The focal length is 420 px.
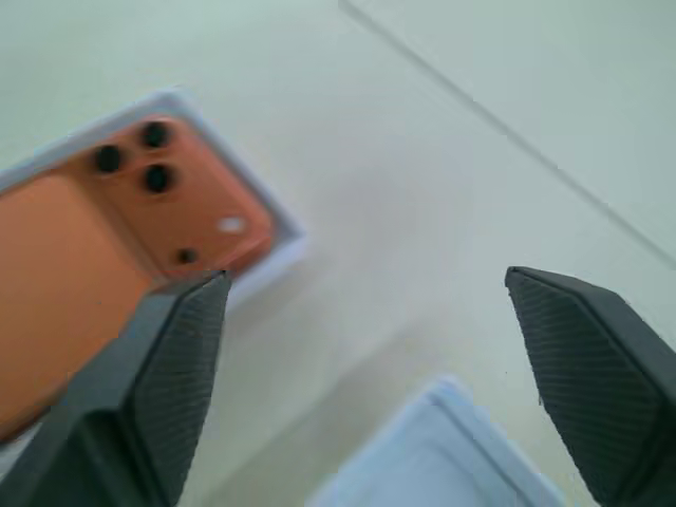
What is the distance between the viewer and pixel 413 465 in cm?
14.4

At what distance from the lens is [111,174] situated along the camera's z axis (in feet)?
0.536

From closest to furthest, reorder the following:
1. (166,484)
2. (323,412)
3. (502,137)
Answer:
(166,484) → (323,412) → (502,137)

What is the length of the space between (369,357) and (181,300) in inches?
4.05

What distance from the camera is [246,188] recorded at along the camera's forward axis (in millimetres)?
171

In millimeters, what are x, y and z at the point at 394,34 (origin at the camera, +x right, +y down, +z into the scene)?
(38, -133, 251)

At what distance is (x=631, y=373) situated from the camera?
0.202 ft

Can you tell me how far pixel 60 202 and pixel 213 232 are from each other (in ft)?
0.197

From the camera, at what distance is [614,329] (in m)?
0.066

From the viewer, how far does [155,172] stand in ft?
0.542

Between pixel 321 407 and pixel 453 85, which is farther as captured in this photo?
pixel 453 85

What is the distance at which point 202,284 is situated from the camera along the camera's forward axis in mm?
83

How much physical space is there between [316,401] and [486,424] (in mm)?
61

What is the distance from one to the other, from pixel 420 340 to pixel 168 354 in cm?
11.9

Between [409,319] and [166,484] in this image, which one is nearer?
[166,484]

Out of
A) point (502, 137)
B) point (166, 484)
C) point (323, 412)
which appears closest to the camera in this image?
point (166, 484)

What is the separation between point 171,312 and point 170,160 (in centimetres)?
11.7

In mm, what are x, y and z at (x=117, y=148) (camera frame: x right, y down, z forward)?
(-87, -42, 167)

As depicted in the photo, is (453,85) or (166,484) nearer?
(166,484)

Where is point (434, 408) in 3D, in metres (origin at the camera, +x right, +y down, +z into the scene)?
(0.037, 0.057, 0.151)

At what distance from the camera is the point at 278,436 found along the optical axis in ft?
0.474

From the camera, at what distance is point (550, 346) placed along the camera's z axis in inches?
3.20

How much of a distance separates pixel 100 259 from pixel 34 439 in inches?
4.29
